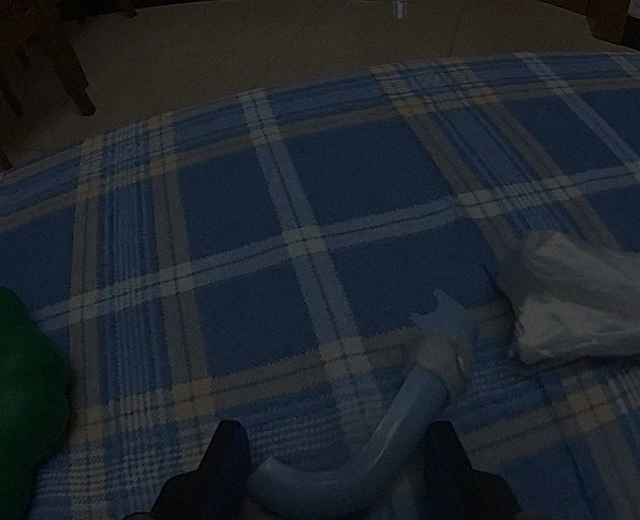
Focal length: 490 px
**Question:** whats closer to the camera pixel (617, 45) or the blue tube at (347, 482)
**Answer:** The blue tube at (347, 482).

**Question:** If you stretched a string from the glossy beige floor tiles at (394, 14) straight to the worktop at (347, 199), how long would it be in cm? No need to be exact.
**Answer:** 159 cm.

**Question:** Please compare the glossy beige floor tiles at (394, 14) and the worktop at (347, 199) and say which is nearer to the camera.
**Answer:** The worktop.

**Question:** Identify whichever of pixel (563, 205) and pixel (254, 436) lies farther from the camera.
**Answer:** Pixel (563, 205).

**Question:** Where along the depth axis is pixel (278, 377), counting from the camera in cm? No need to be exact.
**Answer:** 14 cm.

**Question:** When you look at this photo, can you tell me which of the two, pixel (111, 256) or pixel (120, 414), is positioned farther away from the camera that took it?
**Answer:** Pixel (111, 256).

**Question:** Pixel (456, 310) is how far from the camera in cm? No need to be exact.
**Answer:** 13 cm.

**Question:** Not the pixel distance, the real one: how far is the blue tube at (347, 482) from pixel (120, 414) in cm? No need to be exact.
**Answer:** 8 cm.

